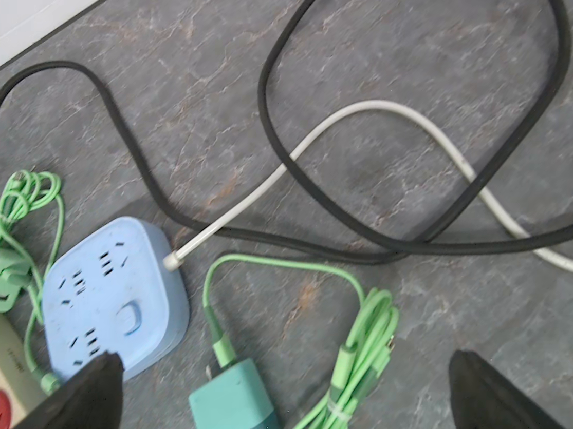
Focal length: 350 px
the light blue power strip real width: 10.6 cm.
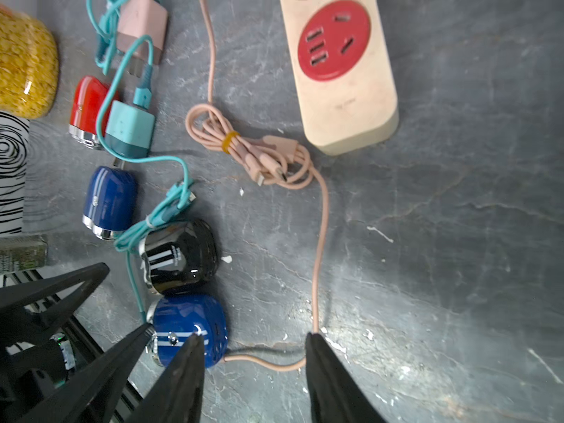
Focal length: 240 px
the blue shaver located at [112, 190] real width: 4.9 cm.
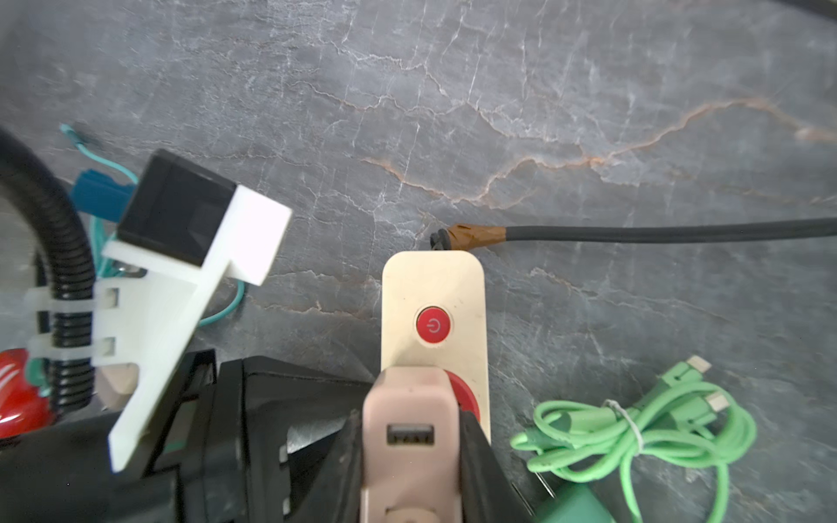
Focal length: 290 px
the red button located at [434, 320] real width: 1.4 cm.
